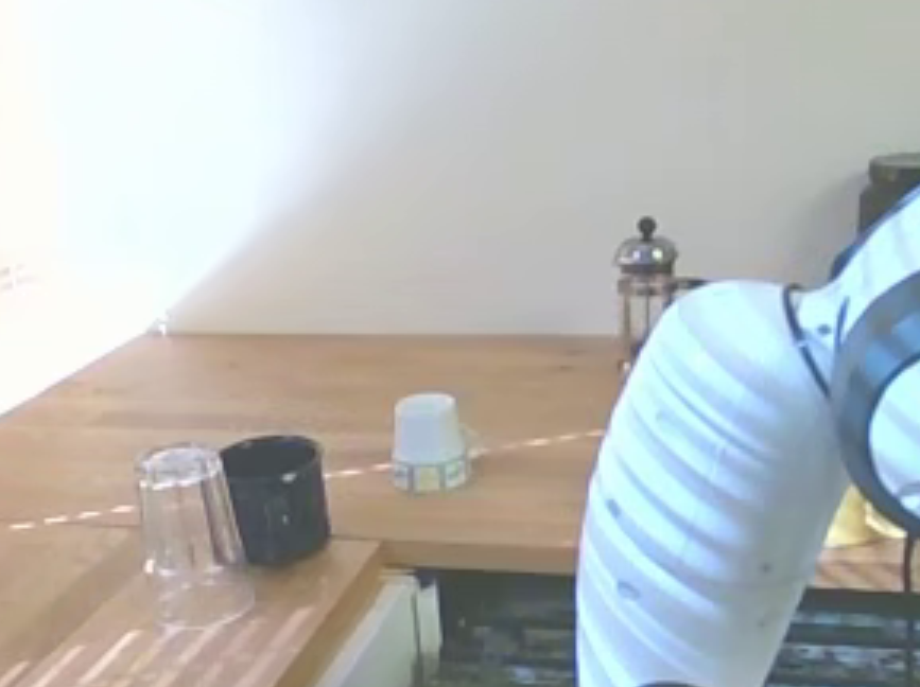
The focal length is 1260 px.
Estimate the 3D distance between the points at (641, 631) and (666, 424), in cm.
9.8
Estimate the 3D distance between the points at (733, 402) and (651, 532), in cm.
7.4
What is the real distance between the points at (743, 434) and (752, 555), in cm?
6.1
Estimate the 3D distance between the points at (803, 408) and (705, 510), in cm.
6.3
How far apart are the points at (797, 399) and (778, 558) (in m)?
0.08
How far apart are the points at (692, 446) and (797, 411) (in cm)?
4.8
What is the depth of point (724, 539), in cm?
57.8
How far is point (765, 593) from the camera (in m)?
0.59
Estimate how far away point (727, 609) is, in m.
0.58
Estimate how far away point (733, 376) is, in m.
0.55
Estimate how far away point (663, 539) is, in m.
0.58
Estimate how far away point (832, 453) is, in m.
0.57
